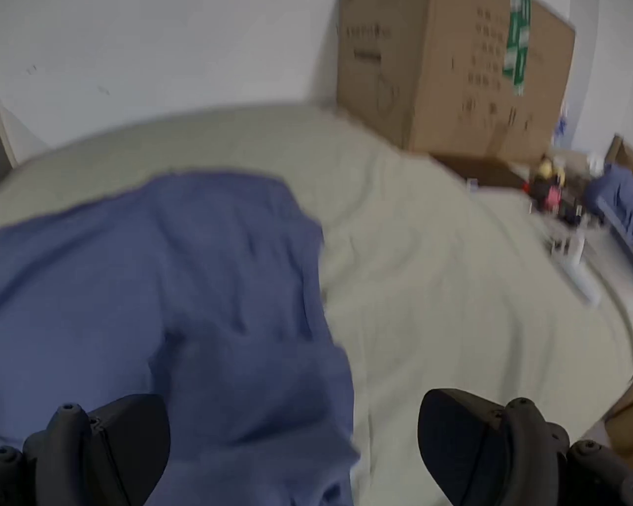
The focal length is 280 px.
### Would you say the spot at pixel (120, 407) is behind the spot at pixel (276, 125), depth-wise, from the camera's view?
nope

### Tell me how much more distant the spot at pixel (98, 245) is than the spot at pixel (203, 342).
about 3.6 inches

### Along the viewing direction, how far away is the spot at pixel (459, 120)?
about 22.4 inches

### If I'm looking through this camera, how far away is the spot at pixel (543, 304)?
about 11.2 inches

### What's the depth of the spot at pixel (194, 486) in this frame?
about 5.4 inches

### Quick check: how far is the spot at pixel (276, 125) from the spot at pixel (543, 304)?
about 28.0 inches

